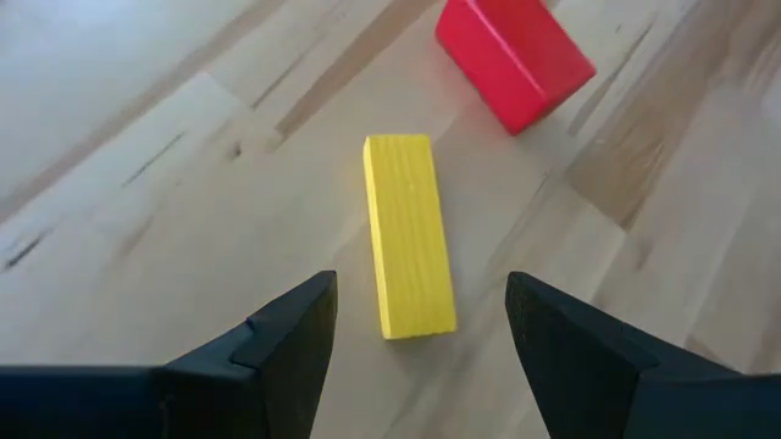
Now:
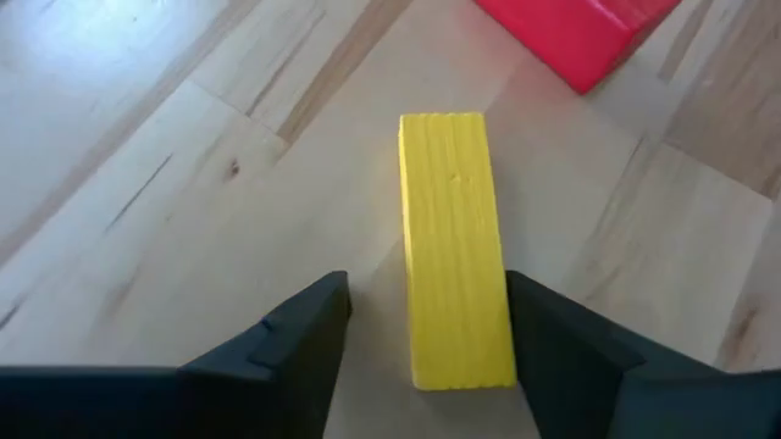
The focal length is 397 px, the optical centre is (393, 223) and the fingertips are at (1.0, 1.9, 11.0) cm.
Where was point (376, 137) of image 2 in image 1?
[348, 147]
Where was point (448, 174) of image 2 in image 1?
[405, 182]
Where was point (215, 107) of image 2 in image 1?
[225, 97]
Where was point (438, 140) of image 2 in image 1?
[397, 156]
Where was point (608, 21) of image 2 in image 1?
[533, 89]
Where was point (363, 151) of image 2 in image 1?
[340, 154]
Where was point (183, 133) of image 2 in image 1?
[197, 115]
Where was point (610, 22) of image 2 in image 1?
[535, 90]
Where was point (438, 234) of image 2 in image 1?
[399, 227]
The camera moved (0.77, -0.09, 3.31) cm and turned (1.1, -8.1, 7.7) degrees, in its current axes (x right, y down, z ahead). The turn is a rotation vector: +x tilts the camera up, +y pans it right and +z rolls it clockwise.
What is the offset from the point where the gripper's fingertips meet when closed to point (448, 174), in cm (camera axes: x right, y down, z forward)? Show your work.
In image 1: (405, 182)
Lens distortion: small
Corrected for the turn = (405, 182) rotated by (-1.1, 8.1, -7.7) degrees = (456, 184)
Parallax in y = 184 − 174 = 10 px
Pixels from centre = 184 − 223 = -39 px
Depth = (focal length × move down − pixels from centre × move ahead) ÷ parallax = (397 × (-0.09) − (-39) × 3.31) ÷ 10 = (-35.73 − (-129.09)) ÷ 10 = 93.36 ÷ 10 = 9.3 cm
Right of the camera = (x − centre x) × depth ÷ focal length = (448 − 393) × 9.3 ÷ 397 = 1.3 cm
Down from the camera = (y − centre y) × depth ÷ focal length = (174 − 223) × 9.3 ÷ 397 = -1.1 cm
Offset = (right, down, depth) − fingertips = (1.3, -1.1, 9.3) − (1.0, 1.9, 11.0) = (0.3, -3.0, -1.7) cm
If I closed now, would that point be between the fingertips? no
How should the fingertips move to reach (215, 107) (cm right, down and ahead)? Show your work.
In image 1: (225, 97)
Lens distortion: small
Corrected for the turn = (225, 97) rotated by (-1.1, 8.1, -7.7) degrees = (275, 130)
Parallax in x = 275 − 215 = 60 px
Pixels from centre = 275 − 393 = -118 px
Depth = (focal length × move right − pixels from centre × move ahead) ÷ parallax = (397 × 0.77 − (-118) × 3.31) ÷ 60 = (305.69 − (-390.58)) ÷ 60 = 696.27 ÷ 60 = 11.6 cm
Right of the camera = (x − centre x) × depth ÷ focal length = (215 − 393) × 11.6 ÷ 397 = -5.2 cm
Down from the camera = (y − centre y) × depth ÷ focal length = (107 − 223) × 11.6 ÷ 397 = -3.4 cm
Offset = (right, down, depth) − fingertips = (-5.2, -3.4, 11.6) − (1.0, 1.9, 11.0) = (-6.2, -5.3, 0.6) cm
If I closed now, would that point be between the fingertips? no
